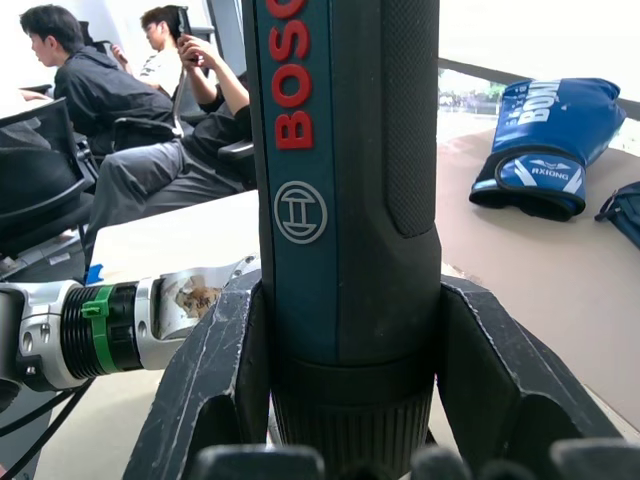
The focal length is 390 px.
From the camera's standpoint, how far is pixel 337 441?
82 millimetres

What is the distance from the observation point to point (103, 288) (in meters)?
0.241

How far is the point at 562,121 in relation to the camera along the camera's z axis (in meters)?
0.525

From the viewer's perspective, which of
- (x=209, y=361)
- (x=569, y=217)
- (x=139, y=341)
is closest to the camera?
(x=209, y=361)

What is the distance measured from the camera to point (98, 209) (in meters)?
1.109

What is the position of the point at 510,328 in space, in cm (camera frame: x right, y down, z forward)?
(3.2, 1.5, 6.6)

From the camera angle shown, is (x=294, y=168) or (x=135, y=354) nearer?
(x=294, y=168)

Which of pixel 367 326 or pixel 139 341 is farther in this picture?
pixel 139 341

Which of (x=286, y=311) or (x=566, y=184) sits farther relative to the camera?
(x=566, y=184)

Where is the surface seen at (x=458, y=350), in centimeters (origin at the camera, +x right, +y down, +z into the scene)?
(2.6, 2.1, 7.4)

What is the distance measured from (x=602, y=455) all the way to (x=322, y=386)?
0.046m

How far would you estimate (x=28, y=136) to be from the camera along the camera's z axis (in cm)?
131.4

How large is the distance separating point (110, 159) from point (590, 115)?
44.85 inches

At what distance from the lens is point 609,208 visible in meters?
0.453

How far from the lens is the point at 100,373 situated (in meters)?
0.235

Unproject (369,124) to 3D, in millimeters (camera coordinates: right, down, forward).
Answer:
(8, -19, 64)

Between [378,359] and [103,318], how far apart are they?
0.670ft

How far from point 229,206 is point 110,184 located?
0.690 m

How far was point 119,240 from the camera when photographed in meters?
0.548

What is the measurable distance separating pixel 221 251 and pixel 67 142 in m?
1.309

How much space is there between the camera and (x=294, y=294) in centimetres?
7.5

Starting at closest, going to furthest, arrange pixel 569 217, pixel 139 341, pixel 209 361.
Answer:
pixel 209 361, pixel 139 341, pixel 569 217

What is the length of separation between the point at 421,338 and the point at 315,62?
5.5cm
